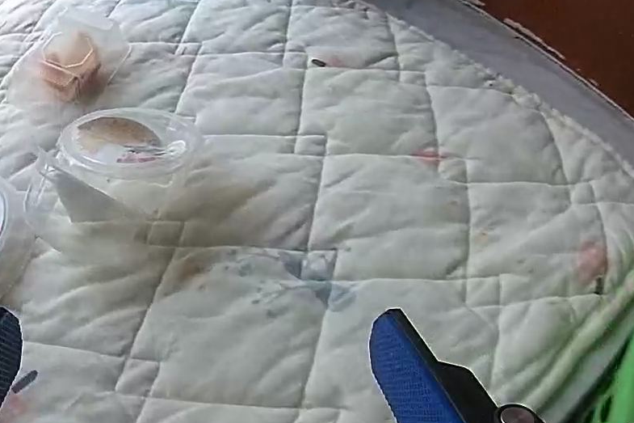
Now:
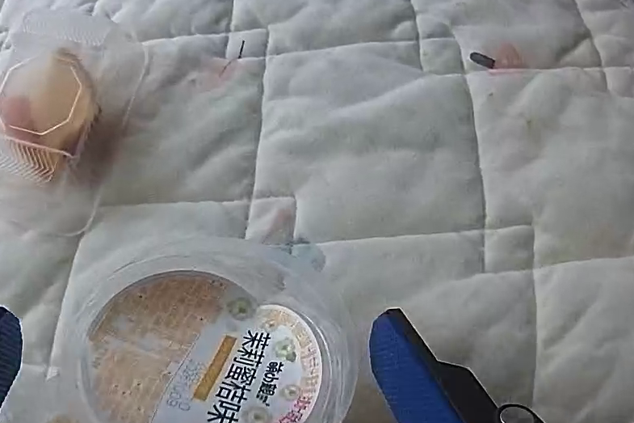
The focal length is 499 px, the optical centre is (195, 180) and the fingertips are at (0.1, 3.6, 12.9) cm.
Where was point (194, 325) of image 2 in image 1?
[128, 141]
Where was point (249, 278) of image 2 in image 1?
[160, 131]
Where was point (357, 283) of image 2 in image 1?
[218, 151]
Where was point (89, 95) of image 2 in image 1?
[94, 56]
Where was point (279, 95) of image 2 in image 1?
[198, 72]
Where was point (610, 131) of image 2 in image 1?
[387, 96]
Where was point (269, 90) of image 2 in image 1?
[193, 70]
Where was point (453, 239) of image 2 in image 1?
[276, 138]
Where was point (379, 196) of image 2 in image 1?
[239, 116]
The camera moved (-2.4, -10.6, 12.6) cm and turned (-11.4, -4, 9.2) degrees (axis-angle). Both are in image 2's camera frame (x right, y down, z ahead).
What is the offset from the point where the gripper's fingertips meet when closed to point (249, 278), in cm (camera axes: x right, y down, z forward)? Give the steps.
Match in image 1: (160, 131)
Lens distortion: small
With the camera's turn undone = (160, 131) rotated by (11.4, 4, -9.2) degrees = (178, 32)
Shift in y = 32 − 278 = -246 px
Pixels from centre = 32 − 180 = -148 px
Depth = (focal length × move down − pixels from centre × move ahead) / shift = (499 × (-10.6) − (-148) × 12.6) / (-246) = (-5289.4 − (-1864.8)) / (-246) = -3424.6 / (-246) = 13.9 cm
Right of the camera = (x − centre x) × depth / focal length = (249 − 195) × 13.9 / 499 = 1.5 cm
Down from the camera = (y − centre y) × depth / focal length = (278 − 180) × 13.9 / 499 = 2.7 cm
Offset = (right, down, depth) − fingertips = (1.5, 2.7, 13.9) − (0.1, 3.6, 12.9) = (1.4, -0.9, 1.0) cm
Between the fingers? maybe
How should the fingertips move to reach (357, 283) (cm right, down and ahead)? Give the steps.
Match in image 1: (218, 151)
Lens distortion: small
With the camera's turn undone = (218, 151) rotated by (11.4, 4, -9.2) degrees = (241, 42)
Shift in y = 42 − 283 = -241 px
Pixels from centre = 42 − 180 = -138 px
Depth = (focal length × move down − pixels from centre × move ahead) / shift = (499 × (-10.6) − (-138) × 12.6) / (-241) = (-5289.4 − (-1738.8)) / (-241) = -3550.6 / (-241) = 14.7 cm
Right of the camera ≈ 5.0 cm
Down from the camera ≈ 3.2 cm
Offset = (right, down, depth) − fingertips = (5.0, 3.2, 14.7) − (0.1, 3.6, 12.9) = (4.9, -0.4, 1.8) cm
Between the fingers? no
